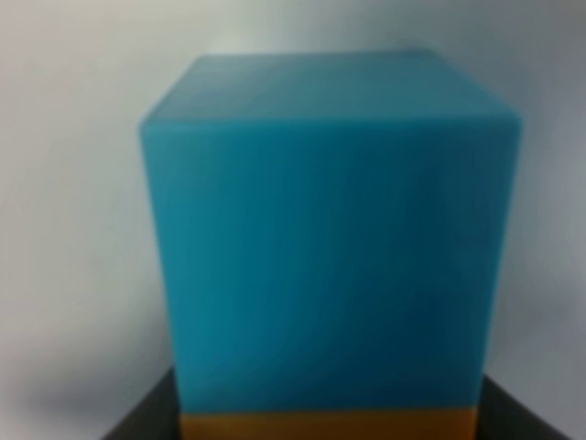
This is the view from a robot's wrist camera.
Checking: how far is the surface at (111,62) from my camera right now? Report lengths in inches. 4.4
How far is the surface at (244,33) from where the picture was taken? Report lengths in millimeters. 109
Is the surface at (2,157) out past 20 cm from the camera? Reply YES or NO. NO.
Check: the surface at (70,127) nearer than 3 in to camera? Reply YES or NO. NO.
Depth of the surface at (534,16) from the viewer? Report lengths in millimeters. 109
